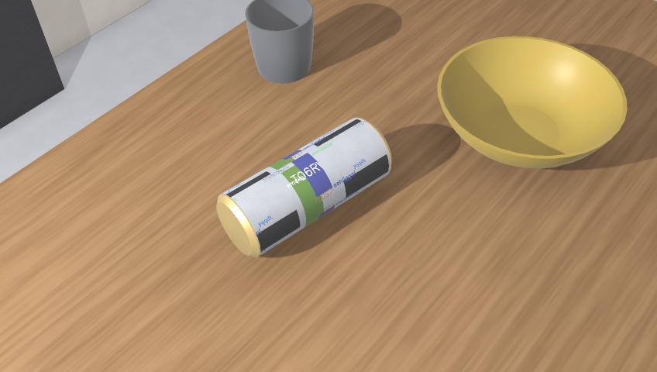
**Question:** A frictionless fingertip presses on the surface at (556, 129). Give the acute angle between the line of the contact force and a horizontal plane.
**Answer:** 88°

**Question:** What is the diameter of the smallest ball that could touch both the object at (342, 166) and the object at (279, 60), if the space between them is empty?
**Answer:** 10.2 cm

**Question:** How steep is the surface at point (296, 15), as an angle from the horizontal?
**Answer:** 86°

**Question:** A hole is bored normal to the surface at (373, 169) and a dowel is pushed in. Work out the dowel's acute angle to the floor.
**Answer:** 15°

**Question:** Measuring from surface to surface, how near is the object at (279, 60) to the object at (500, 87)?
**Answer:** 12.4 cm

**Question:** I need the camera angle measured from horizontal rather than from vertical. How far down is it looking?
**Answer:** 48°

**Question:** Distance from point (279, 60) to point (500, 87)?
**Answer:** 19.9 cm

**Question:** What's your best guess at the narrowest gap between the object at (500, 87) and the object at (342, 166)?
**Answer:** 5.4 cm

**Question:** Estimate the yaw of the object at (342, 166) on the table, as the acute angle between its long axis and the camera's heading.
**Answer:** 53°

